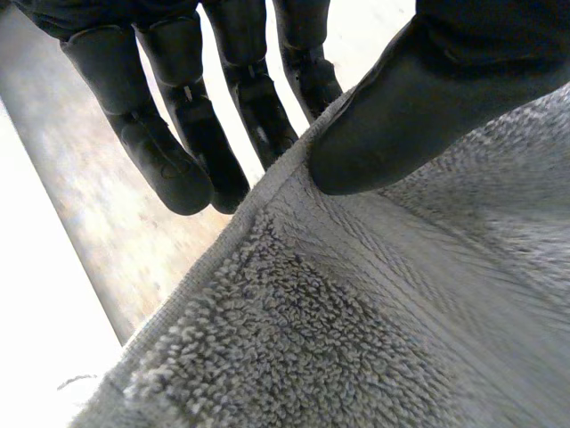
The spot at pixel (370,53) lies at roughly 68 cm from the camera.
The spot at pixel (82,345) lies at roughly 58 cm from the camera.
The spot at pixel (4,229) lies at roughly 62 cm from the camera.
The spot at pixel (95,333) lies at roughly 60 cm from the camera.
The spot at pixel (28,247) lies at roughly 63 cm from the camera.
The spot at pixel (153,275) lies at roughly 63 cm from the camera.
